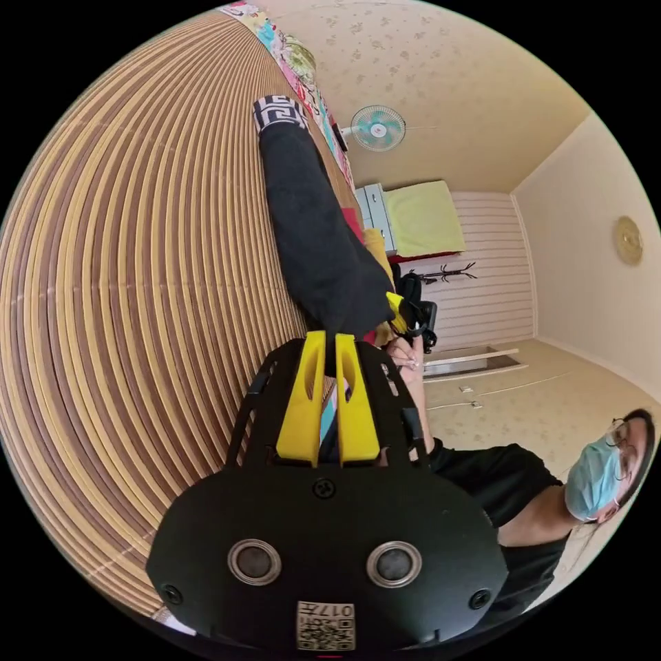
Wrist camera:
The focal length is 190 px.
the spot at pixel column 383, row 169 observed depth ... 172.0 cm.
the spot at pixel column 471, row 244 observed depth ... 229.4 cm.
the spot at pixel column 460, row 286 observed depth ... 247.0 cm.
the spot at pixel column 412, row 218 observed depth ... 210.2 cm.
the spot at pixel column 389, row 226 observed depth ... 209.6 cm.
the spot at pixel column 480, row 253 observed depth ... 229.1 cm.
